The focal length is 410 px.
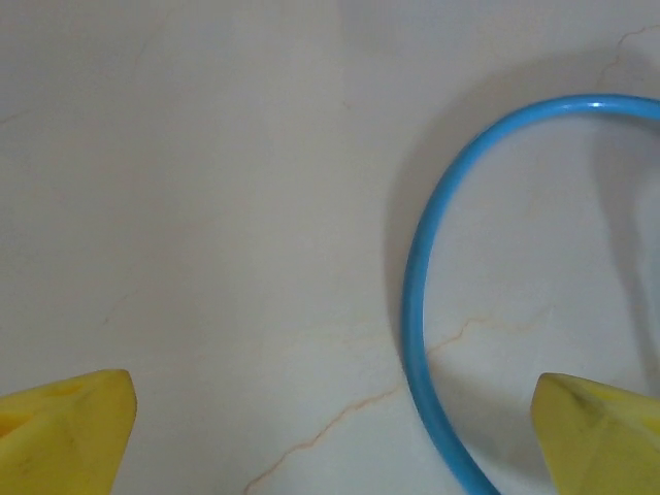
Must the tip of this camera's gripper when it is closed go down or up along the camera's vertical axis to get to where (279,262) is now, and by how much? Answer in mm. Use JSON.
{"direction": "up", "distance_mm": 27}

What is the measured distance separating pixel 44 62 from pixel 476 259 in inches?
11.13

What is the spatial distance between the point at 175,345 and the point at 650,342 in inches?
7.14

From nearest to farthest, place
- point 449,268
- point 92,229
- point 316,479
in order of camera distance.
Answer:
point 316,479 < point 449,268 < point 92,229

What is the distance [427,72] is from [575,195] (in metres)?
0.10

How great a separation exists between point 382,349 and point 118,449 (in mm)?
96

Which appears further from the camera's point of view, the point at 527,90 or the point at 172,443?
the point at 527,90

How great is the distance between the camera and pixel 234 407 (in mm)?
153

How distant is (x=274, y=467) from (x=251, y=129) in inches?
6.21

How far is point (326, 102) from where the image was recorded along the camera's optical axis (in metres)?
0.22

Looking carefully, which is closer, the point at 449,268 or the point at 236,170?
the point at 449,268

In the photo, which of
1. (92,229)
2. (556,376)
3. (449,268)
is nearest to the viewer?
(556,376)

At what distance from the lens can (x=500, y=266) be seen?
0.544ft

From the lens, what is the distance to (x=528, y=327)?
0.15 metres

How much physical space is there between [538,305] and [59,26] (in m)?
0.33

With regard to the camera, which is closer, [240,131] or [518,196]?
[518,196]

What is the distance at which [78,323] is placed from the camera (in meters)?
0.17

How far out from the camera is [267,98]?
0.22m

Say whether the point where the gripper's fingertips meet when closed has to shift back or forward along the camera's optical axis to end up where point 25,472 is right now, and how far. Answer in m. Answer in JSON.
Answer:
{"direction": "back", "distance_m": 0.030}

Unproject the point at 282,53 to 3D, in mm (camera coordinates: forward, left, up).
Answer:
(236, 27, 114)

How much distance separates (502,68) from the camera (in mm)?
215

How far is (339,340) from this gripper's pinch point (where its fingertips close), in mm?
67

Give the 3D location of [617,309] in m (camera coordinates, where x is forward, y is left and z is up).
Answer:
(0.154, -0.111, -0.024)

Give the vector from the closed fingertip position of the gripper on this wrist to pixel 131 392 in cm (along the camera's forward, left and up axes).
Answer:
(0.2, 4.8, -0.1)

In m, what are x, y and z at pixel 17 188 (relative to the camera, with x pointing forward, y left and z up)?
(0.210, 0.163, 0.031)

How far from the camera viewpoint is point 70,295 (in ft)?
0.59

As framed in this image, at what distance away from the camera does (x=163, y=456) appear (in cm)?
14.7
